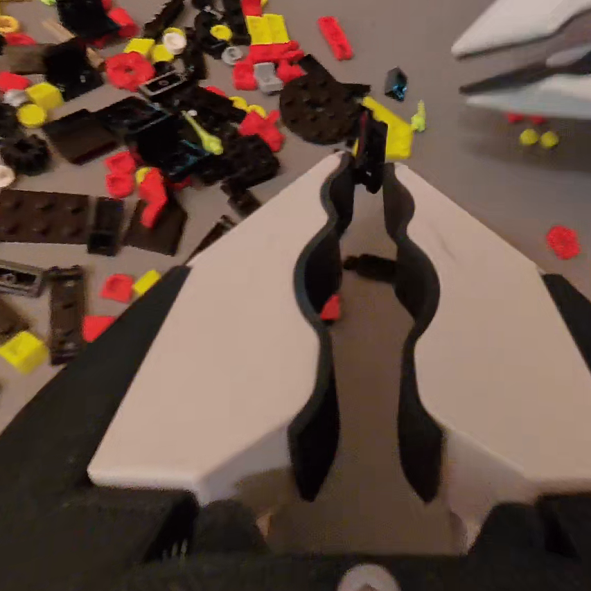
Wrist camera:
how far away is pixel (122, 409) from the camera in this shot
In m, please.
around 0.079 metres
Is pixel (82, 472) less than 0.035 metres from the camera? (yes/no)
no
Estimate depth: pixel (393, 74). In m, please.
around 0.241 metres
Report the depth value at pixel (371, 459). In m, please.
around 0.183 metres
